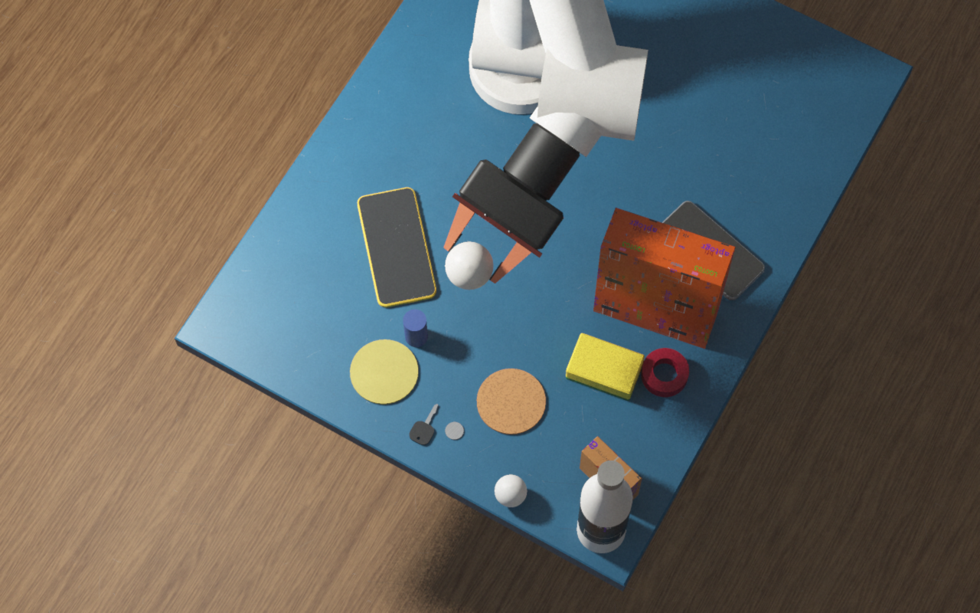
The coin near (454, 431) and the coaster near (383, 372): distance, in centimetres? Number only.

12

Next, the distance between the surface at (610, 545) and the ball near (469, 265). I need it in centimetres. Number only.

39

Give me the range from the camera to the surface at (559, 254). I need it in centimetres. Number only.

254

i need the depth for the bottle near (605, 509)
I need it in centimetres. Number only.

224

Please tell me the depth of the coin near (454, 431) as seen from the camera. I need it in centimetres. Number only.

244

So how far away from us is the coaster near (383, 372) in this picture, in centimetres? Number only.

247

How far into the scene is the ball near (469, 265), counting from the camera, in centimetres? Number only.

227

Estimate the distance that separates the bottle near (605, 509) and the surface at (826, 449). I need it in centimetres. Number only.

92

